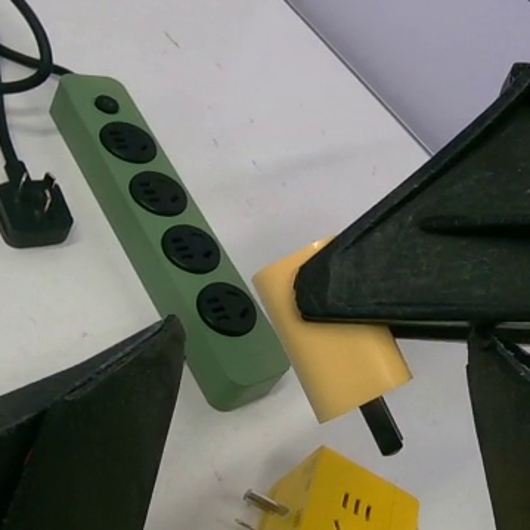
If you average the pixel positions of the plug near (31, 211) and the green power strip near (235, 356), is the result to the right or left of the plug? right
If the plug were pushed sideways toward the image's middle, would it go left or right? right
If the gripper closed right now aiming at the green power strip, on which side of the gripper, from the camera's view, would the green power strip be left behind, right or left? left
